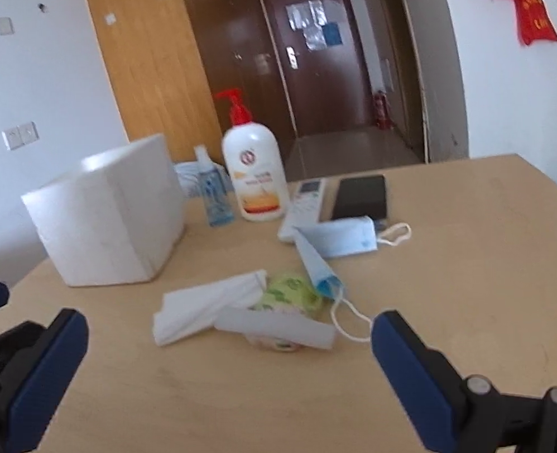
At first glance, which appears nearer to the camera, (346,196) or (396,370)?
(396,370)

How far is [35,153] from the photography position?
1171 millimetres

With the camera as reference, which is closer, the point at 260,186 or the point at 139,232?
the point at 139,232

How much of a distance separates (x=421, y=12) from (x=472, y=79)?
2.038ft

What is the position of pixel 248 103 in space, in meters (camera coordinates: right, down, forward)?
(-0.201, -0.875, 2.318)

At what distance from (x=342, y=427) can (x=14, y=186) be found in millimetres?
1416

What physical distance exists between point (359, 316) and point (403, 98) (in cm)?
301.4

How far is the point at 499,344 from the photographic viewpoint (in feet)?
0.733

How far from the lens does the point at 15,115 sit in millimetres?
1054

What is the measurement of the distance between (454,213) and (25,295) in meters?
0.668

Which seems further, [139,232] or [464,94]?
[464,94]

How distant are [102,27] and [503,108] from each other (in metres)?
2.188

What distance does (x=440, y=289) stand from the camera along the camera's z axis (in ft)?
0.989

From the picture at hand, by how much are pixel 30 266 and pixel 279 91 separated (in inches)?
125.46

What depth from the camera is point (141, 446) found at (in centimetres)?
20.5

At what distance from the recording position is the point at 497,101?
1343 millimetres

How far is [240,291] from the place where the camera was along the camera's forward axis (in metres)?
0.315

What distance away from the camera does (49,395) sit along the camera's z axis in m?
0.068

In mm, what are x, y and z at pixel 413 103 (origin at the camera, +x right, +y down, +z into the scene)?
(1223, -1062, 2730)

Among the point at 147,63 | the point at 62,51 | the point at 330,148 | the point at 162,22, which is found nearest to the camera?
the point at 62,51

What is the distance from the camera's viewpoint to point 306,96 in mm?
3965

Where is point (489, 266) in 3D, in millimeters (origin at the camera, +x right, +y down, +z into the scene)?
(223, 42, 308)

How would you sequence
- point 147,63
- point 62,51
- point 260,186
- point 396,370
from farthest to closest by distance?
point 147,63, point 62,51, point 260,186, point 396,370
